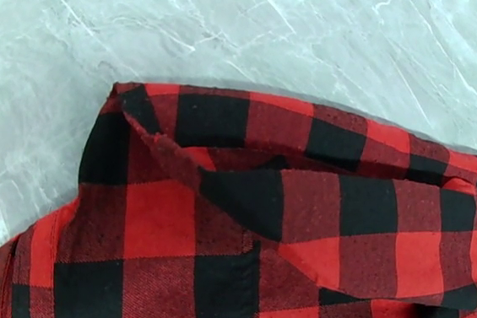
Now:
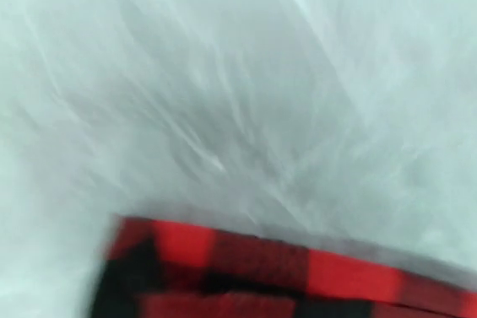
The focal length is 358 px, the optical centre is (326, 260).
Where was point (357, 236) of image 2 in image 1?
[287, 86]
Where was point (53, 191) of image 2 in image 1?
[69, 75]
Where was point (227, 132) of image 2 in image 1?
[196, 30]
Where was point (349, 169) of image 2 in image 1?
[276, 47]
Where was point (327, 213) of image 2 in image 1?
[265, 72]
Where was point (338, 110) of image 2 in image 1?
[265, 15]
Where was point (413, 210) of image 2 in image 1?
[322, 71]
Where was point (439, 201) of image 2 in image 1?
[339, 66]
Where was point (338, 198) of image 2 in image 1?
[271, 63]
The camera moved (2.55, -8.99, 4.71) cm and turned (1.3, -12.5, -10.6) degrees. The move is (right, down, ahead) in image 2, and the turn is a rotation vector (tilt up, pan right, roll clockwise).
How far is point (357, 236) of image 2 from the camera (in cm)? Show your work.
Same point in image 1: (287, 86)
Lens distortion: too large to triangulate
Depth by eye ≈ 14.9 cm
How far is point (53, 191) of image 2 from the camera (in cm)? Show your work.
Same point in image 1: (69, 75)
Lens distortion: too large to triangulate
Depth by eye ≈ 11.0 cm
